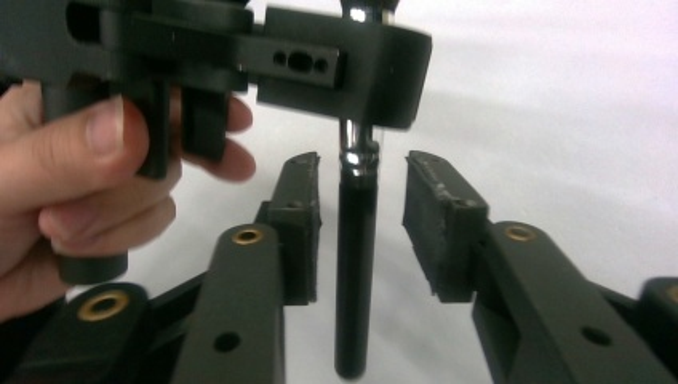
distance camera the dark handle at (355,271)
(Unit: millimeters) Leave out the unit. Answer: 97
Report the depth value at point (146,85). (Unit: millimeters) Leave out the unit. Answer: 89
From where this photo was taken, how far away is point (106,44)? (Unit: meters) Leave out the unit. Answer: 0.071
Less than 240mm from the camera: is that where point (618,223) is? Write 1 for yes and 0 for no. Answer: 1
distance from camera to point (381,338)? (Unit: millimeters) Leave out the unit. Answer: 155
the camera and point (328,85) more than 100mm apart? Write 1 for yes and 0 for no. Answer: 0
